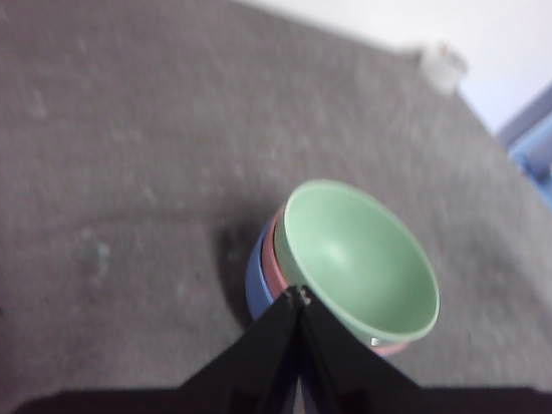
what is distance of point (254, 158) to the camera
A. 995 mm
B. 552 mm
B
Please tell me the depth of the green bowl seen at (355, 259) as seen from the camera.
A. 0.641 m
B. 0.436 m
B
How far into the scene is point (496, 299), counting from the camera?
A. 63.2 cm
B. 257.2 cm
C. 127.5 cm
A
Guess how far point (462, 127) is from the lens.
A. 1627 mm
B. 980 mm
B
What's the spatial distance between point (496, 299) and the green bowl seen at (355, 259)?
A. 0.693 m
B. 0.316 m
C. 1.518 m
B
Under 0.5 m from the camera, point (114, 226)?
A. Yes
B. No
A
